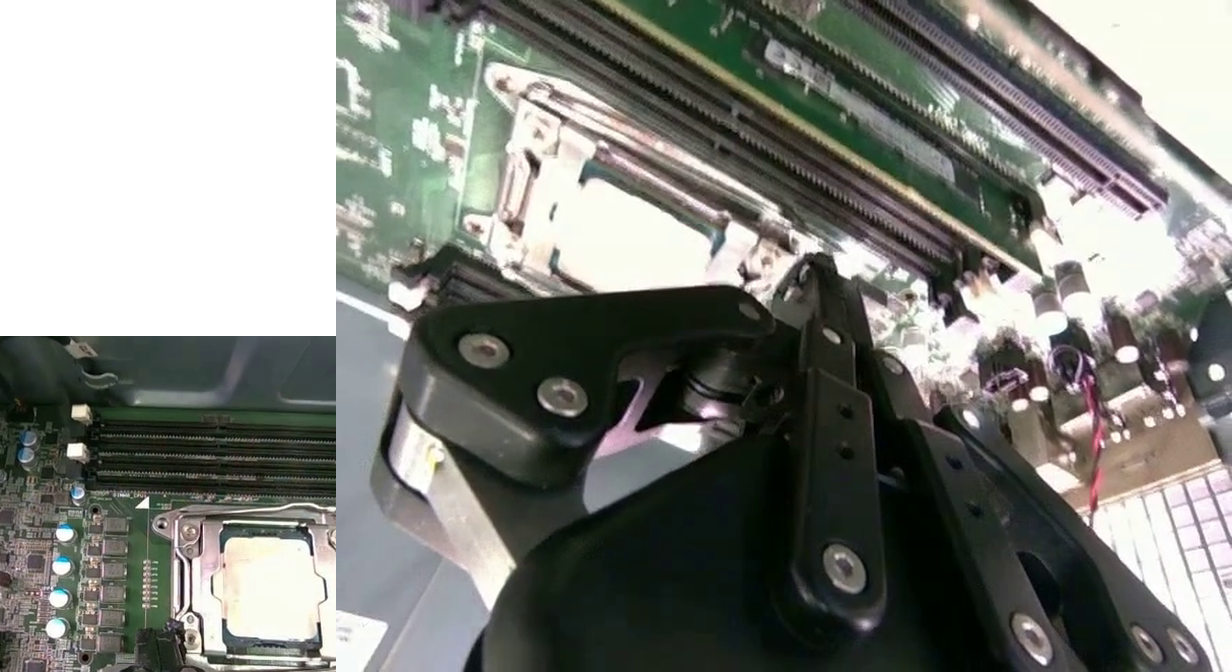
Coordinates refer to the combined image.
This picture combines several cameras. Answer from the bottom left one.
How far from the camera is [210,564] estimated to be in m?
0.186

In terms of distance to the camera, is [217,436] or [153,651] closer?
[153,651]

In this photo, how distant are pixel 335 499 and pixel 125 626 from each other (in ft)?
0.394

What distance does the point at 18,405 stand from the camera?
193mm

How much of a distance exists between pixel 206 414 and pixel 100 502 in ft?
0.237

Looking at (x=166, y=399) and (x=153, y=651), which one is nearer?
(x=153, y=651)

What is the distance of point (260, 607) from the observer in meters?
0.181

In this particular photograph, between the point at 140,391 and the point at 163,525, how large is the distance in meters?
0.071

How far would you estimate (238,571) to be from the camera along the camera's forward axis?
0.185 meters

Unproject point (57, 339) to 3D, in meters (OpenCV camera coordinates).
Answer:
(-0.046, -0.069, 0.162)

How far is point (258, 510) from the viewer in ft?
0.646

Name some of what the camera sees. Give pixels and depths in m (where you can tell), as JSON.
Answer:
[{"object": "cpu", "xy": [266, 578], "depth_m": 0.185}, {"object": "lever wire", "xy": [256, 509]}]

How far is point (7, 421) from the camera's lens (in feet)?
0.674

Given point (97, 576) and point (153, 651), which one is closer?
point (153, 651)

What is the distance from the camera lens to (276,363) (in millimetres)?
183

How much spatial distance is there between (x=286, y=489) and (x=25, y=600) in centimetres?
13.5

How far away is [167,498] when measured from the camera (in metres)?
0.200

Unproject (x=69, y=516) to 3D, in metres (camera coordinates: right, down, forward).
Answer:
(-0.048, 0.006, 0.194)
